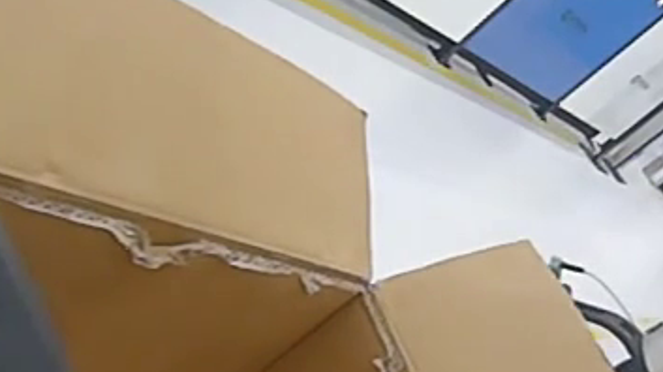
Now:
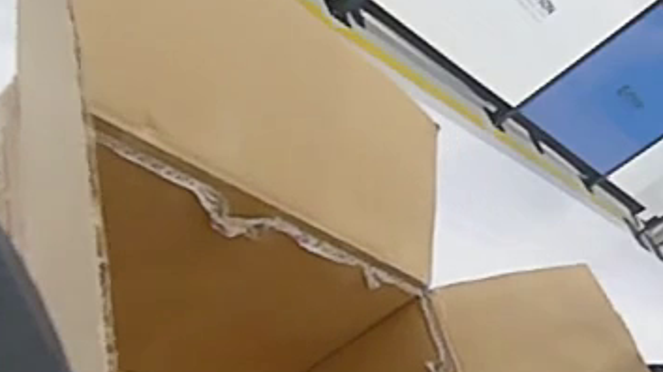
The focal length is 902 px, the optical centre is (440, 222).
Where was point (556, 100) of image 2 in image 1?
[500, 30]
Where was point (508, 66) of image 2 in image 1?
[447, 1]
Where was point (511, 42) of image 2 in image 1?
out of view
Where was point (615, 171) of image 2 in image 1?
[566, 97]
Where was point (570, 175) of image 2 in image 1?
[521, 106]
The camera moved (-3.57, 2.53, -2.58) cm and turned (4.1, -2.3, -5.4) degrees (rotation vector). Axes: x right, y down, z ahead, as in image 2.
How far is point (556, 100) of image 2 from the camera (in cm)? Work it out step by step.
In image 1: (500, 30)
Lens distortion: small
Corrected for the turn = (500, 30) rotated by (-4.1, 2.3, 5.4) degrees = (550, 104)
Parallax in x = 550 − 556 = -6 px, too small to triangulate
Depth ≈ 419.3 cm
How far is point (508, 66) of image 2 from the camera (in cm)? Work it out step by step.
In image 1: (447, 1)
Lens distortion: small
Corrected for the turn = (447, 1) rotated by (-4.1, 2.3, 5.4) degrees = (500, 71)
Parallax in x = 500 − 508 = -8 px, too small to triangulate
Depth ≈ 386.8 cm
